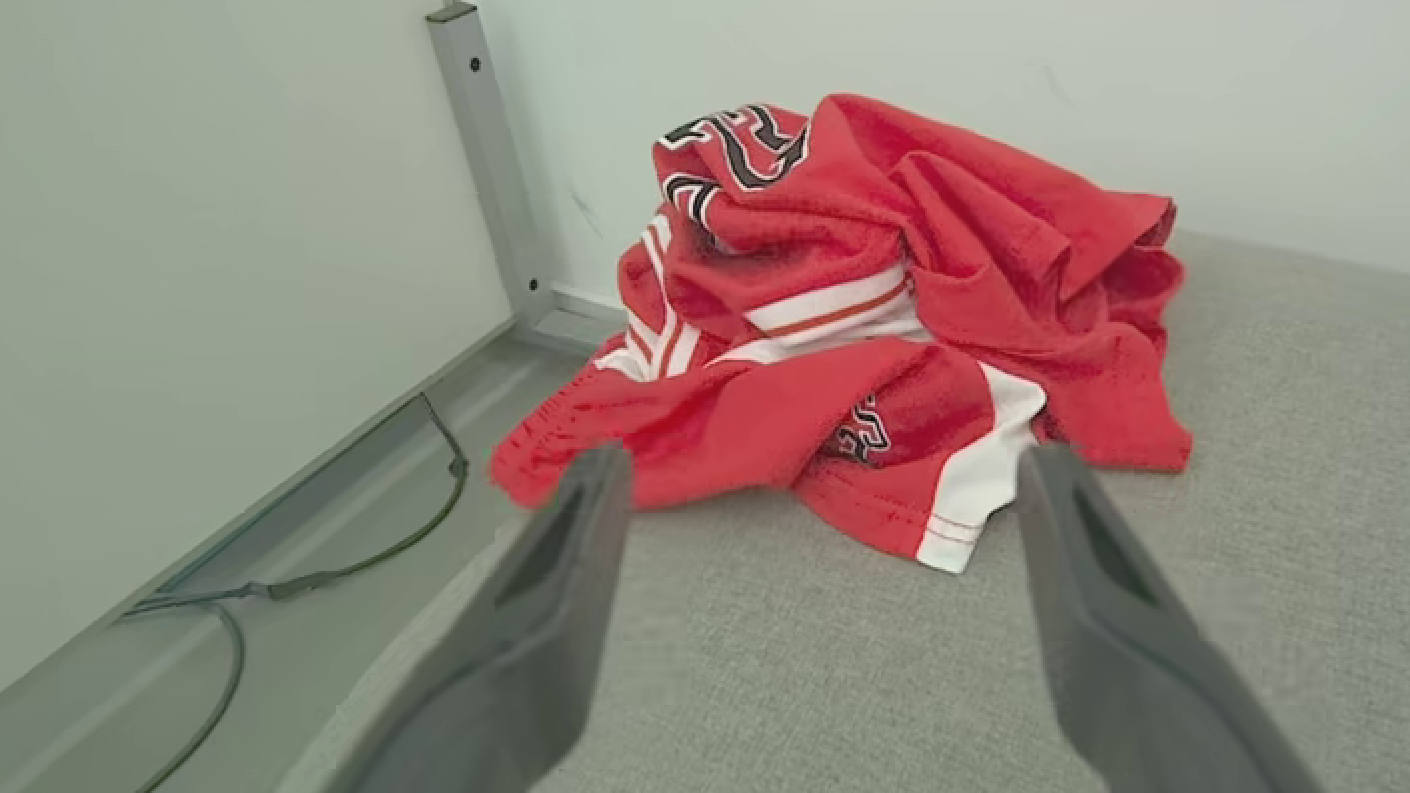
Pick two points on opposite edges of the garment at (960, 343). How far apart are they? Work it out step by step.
Real size ≈ 21.4 cm
Edge pixels: (620, 290), (1165, 376)
Size in pixels = √((1165 - 620)² + (376 - 290)²) = 552 px
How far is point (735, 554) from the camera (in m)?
0.331
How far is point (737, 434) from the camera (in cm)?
33.3
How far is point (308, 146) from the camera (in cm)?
69.9
